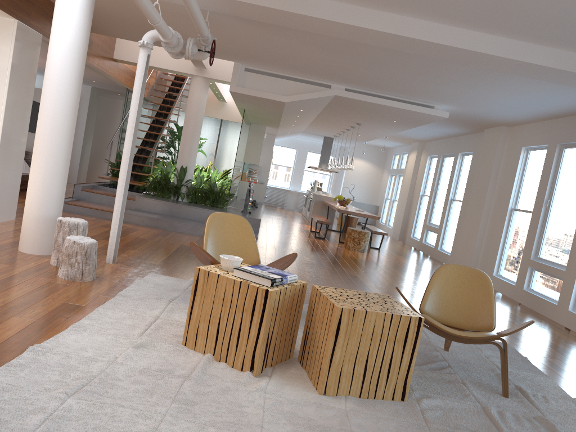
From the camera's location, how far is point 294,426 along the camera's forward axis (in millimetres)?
2401

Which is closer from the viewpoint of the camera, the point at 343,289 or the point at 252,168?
the point at 343,289

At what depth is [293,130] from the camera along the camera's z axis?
45.0 ft

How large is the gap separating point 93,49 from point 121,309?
549cm

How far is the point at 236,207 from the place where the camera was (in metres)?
9.64

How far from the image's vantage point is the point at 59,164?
466cm

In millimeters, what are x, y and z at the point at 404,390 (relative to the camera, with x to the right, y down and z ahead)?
(687, 1025, 2937)

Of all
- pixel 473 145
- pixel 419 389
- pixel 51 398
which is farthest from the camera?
pixel 473 145

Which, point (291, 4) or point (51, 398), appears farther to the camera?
point (291, 4)

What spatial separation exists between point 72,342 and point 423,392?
2118 mm

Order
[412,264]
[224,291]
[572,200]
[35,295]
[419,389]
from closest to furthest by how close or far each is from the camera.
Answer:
[224,291]
[419,389]
[35,295]
[572,200]
[412,264]

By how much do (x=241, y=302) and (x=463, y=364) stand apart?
6.54 feet

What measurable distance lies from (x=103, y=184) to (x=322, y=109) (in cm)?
431

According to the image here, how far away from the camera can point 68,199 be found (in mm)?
7843

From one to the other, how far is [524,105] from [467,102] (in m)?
0.79

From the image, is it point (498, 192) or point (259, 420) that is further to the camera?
point (498, 192)

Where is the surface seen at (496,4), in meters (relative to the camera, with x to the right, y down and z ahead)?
(1.64, -1.66, 3.91)

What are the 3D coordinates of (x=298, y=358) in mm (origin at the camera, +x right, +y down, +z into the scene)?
(68, 928, 3259)

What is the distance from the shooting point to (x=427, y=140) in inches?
497

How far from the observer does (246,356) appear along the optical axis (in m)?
2.90

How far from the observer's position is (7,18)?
5418 millimetres

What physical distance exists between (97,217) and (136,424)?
232 inches

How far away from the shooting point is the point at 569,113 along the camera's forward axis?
6694mm
